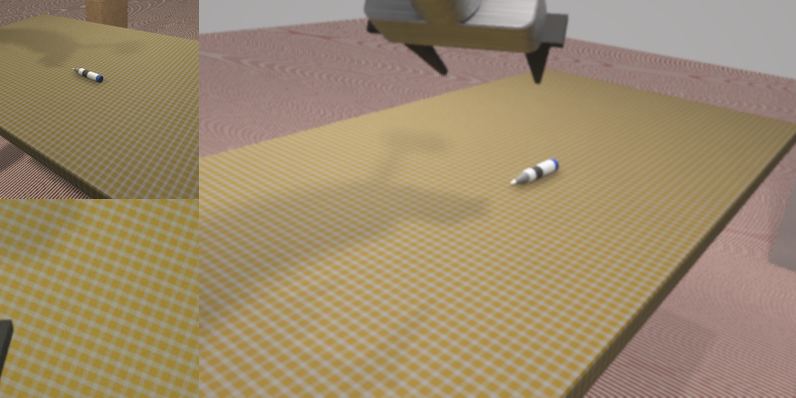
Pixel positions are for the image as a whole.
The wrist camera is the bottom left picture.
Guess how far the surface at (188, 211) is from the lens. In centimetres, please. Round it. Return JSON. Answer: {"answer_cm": 32}
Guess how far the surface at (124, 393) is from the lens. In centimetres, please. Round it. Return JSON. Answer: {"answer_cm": 29}
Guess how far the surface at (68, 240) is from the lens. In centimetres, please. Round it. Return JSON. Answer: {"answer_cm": 31}
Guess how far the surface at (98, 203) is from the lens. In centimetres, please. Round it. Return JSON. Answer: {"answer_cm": 32}
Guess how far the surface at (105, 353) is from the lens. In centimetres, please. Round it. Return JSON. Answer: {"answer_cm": 29}
